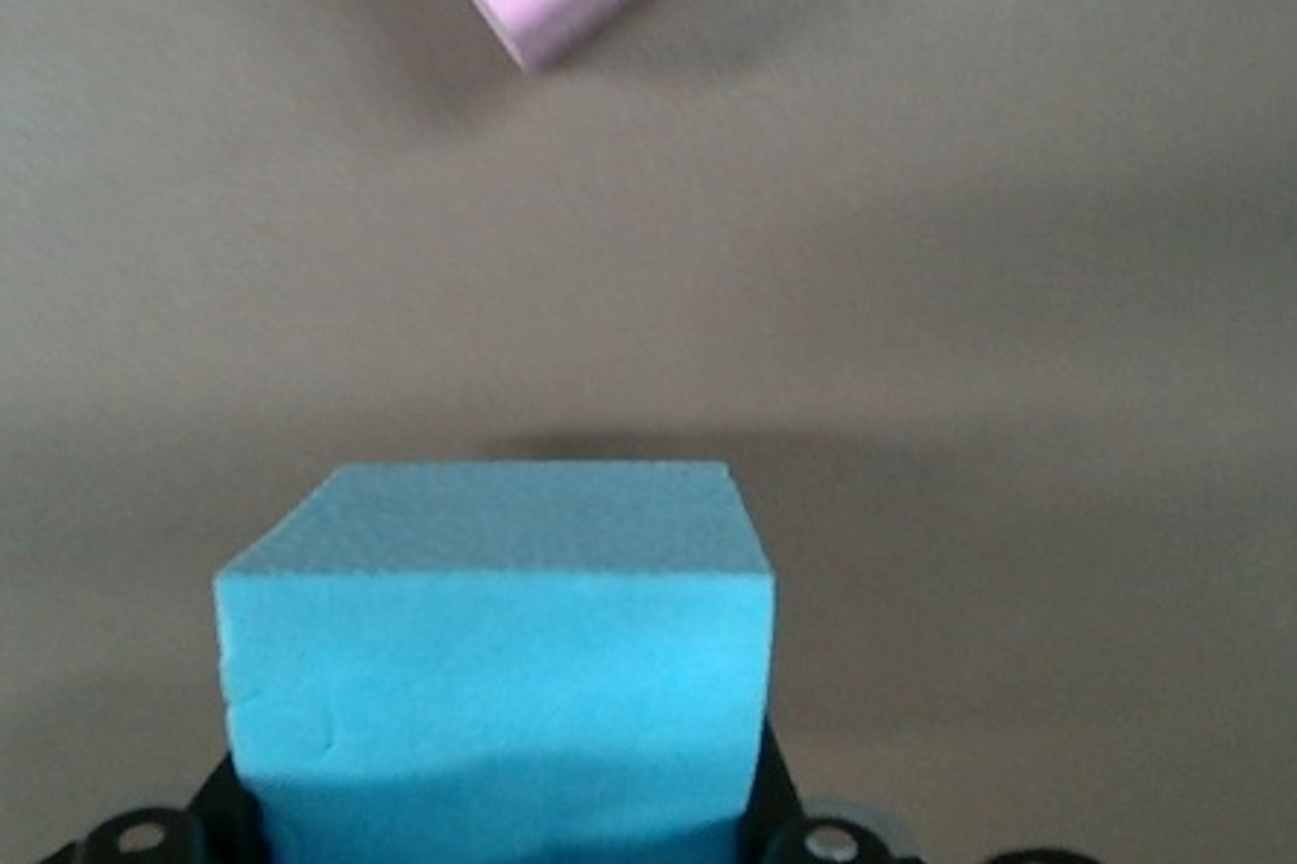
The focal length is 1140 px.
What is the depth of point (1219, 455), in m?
0.208
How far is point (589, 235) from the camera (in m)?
0.201
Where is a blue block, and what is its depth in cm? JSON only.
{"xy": [499, 666], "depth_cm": 12.0}
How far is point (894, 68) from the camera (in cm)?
19.7
